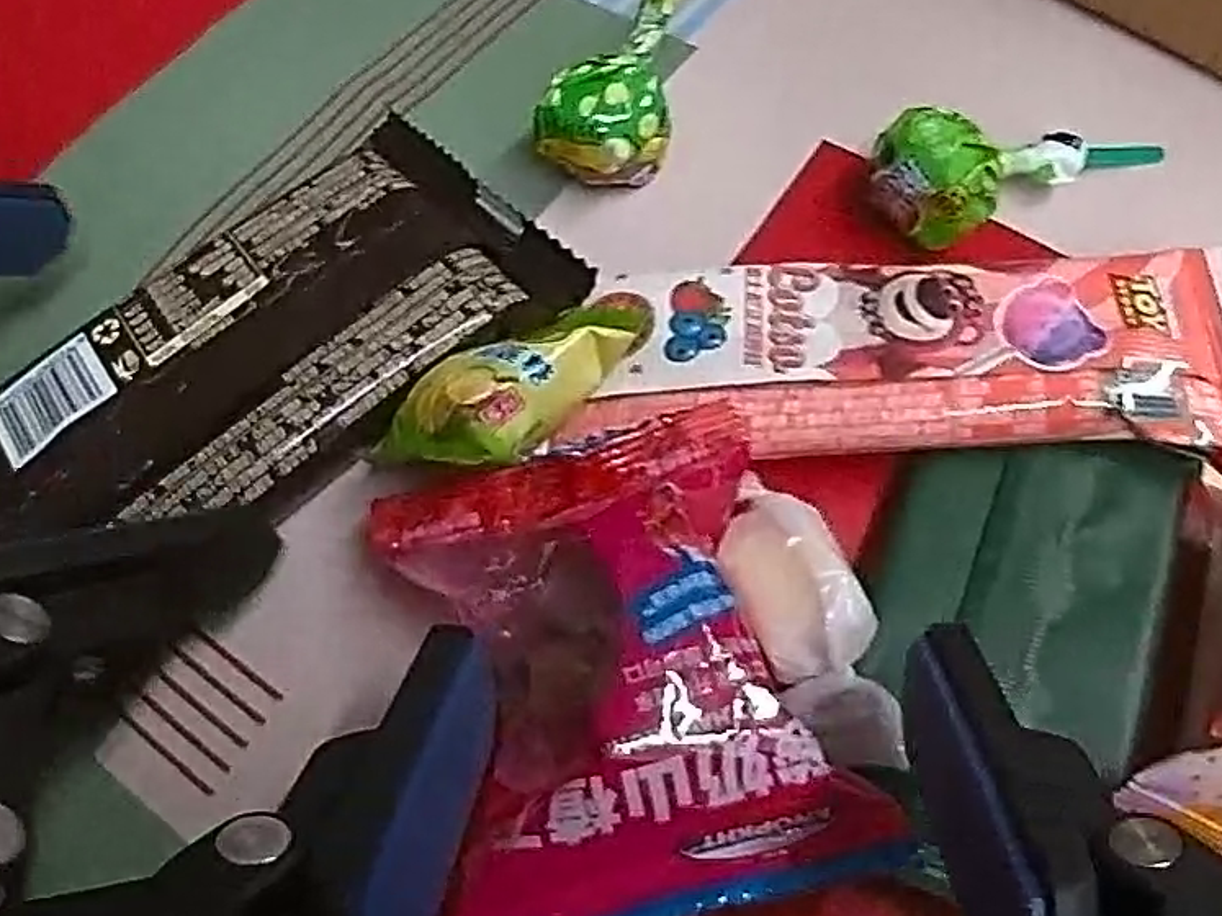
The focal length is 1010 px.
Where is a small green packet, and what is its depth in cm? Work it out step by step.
Position in the image: (503, 388)
Edge pixels: (383, 448), (631, 353)
Size in the image = √((631 - 383)² + (448 - 353)²) = 266 px
Actual size ≈ 4.1 cm
Distance from the camera = focal length · actual size / size in the image = 1010 · 4.1 / 266 = 15.6 cm
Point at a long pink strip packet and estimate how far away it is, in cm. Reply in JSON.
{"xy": [928, 355], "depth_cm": 15.3}
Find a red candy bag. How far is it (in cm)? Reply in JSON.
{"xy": [642, 707], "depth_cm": 11.5}
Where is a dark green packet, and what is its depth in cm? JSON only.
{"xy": [1042, 560], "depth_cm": 14.4}
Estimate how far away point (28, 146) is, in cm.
19.6
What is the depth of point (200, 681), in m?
0.14
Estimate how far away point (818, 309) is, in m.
0.16
